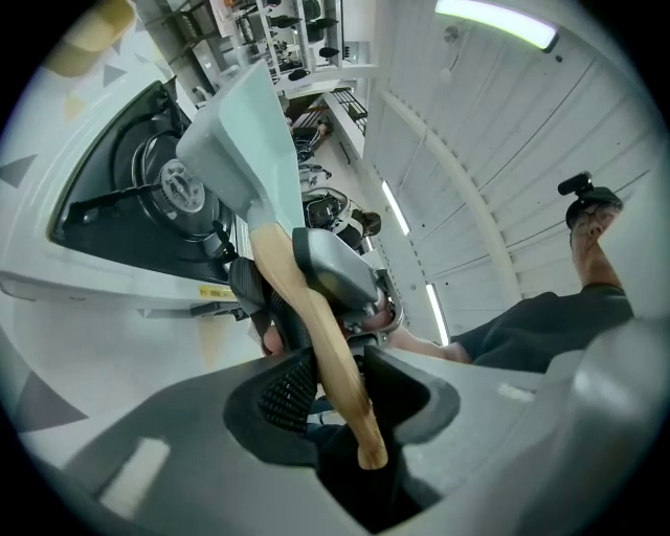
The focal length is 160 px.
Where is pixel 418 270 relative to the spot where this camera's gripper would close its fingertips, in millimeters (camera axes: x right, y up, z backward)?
(1859, 74, -3297)

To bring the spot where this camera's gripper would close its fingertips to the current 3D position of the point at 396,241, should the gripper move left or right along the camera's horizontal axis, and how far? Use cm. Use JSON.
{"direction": "right", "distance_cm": 160.1}

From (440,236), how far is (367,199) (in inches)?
111.60

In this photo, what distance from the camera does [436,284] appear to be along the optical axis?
111.99 inches

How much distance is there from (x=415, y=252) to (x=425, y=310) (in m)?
1.422

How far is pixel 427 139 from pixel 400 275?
11.564 feet

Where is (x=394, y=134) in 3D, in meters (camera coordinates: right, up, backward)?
(1.117, 2.686, -2.426)

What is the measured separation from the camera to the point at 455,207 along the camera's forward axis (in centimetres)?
182.4

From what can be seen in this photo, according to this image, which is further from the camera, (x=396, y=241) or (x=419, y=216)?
(x=396, y=241)

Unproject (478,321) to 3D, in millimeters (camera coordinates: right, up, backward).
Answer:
(2144, -763, -1860)

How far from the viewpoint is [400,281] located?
4588mm

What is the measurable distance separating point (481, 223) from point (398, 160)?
2.221 meters

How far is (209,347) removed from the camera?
19.8cm

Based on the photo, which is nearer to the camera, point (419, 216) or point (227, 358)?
point (227, 358)

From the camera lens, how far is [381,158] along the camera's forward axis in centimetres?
326.9

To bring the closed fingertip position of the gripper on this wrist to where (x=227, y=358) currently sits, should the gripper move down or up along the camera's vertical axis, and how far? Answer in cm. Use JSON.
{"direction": "down", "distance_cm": 10.0}

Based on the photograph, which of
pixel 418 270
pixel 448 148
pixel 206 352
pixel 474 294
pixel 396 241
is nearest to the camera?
pixel 206 352

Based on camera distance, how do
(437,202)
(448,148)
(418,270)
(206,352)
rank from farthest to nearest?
1. (418,270)
2. (437,202)
3. (448,148)
4. (206,352)

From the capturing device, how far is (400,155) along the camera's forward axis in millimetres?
2567

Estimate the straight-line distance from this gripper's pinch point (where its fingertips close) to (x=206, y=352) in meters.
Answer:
0.235

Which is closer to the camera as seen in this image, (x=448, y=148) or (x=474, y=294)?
(x=448, y=148)

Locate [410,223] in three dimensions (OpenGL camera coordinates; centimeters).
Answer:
(158.8, 103.5, -314.8)

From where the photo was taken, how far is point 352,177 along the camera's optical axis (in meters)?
4.452

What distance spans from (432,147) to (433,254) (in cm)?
181.7

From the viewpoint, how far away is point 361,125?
12.654 feet

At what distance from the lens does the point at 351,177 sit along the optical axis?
4.450m

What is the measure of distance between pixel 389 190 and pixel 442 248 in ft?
4.769
